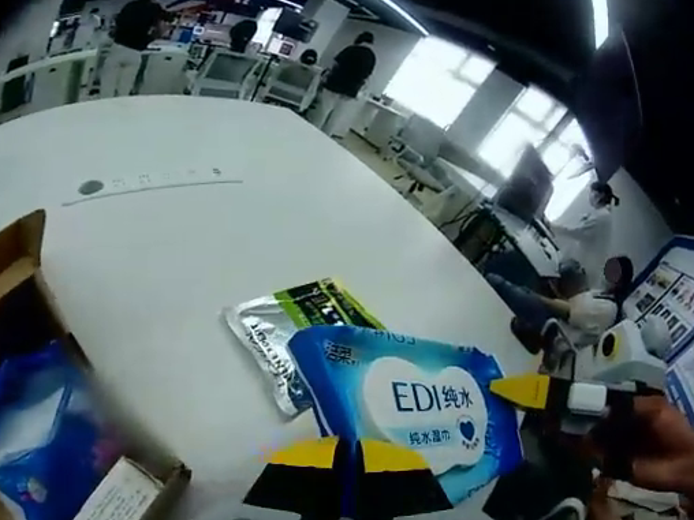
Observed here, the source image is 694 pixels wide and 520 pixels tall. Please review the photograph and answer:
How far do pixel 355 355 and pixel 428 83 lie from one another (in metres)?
4.984

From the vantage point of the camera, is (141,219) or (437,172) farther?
(437,172)

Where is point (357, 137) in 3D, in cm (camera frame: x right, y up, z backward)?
(15.8, 201.2, -439.3)

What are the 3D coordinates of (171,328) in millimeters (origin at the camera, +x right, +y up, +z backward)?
(-153, -54, -212)

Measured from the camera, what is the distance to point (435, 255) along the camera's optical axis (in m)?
0.570

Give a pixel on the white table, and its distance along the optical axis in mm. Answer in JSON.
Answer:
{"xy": [174, 243], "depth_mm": 282}

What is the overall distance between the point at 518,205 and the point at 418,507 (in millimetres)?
955

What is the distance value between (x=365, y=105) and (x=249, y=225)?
427.7cm

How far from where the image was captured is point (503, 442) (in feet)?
0.512

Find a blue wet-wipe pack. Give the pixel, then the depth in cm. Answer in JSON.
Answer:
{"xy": [413, 407], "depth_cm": 12.6}

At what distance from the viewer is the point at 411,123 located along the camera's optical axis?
3829 mm

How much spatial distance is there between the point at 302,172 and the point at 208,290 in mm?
375

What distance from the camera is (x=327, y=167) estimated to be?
0.656 metres

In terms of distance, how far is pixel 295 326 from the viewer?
0.902 ft

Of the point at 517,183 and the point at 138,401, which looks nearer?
the point at 138,401

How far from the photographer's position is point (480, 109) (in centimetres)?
359.3

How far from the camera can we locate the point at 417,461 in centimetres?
7.6

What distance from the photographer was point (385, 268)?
0.439m

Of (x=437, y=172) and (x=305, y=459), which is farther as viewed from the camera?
(x=437, y=172)
